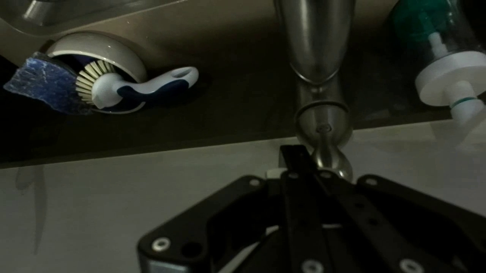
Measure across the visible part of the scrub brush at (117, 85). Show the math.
Real size ≈ 13.7 cm
Opposite edges: (76, 82), (185, 90)
Size in pixels = √((185 - 76)² + (90 - 82)²) = 109 px
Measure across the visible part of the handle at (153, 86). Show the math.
Real size ≈ 10.7 cm
Opposite edges: (119, 94), (198, 77)
Size in pixels = √((198 - 119)² + (94 - 77)²) = 81 px
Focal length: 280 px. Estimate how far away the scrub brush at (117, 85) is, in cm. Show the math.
Depth = focal length × real size / size in pixels = 280 × 13.7 / 109 = 35.2 cm
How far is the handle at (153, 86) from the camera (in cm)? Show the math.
Depth = focal length × real size / size in pixels = 280 × 10.7 / 81 = 37.0 cm
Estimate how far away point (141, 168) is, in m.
0.413
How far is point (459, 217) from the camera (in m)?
0.098
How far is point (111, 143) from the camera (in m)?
0.439
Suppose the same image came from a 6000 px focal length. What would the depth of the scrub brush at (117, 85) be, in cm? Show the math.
Depth = focal length × real size / size in pixels = 6000 × 13.7 / 109 = 754.1 cm
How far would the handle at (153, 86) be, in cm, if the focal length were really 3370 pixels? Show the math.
Depth = focal length × real size / size in pixels = 3370 × 10.7 / 81 = 445.2 cm
